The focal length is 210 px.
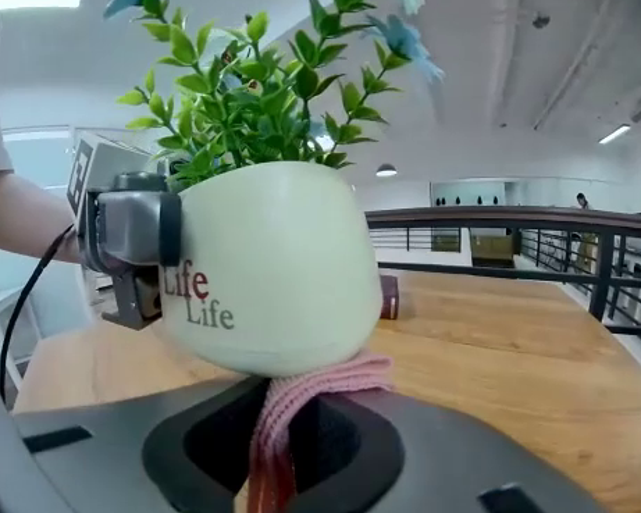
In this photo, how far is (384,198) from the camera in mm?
5760

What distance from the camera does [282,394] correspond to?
7.8cm

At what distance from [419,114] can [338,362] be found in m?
5.383

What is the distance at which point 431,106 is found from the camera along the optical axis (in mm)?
3670

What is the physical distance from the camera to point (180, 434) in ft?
0.126

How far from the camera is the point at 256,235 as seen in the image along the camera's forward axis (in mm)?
80

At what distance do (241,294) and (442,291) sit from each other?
568mm

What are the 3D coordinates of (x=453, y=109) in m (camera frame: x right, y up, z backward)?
(2.814, 2.975, -3.593)

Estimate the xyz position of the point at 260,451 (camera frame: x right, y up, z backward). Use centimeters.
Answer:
(-2.3, -8.8, -7.1)

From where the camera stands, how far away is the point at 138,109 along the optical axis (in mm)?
1528

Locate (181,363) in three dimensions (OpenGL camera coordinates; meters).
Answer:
(-0.198, -0.157, -0.242)

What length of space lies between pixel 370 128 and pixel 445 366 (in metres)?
5.459

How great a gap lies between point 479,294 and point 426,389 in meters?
0.397

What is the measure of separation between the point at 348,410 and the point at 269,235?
7.2 cm

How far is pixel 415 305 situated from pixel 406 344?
0.164 metres

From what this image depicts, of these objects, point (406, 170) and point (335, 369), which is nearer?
point (335, 369)

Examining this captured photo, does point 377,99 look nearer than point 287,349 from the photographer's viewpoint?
No

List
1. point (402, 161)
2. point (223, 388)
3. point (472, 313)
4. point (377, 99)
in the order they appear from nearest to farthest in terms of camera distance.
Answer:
point (223, 388)
point (472, 313)
point (377, 99)
point (402, 161)

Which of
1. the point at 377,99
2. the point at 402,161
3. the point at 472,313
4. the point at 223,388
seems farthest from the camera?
the point at 402,161

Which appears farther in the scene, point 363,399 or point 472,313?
point 472,313

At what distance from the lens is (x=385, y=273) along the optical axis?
29.28 inches

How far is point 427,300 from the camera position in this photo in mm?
463

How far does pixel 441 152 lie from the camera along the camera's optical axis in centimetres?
465.9
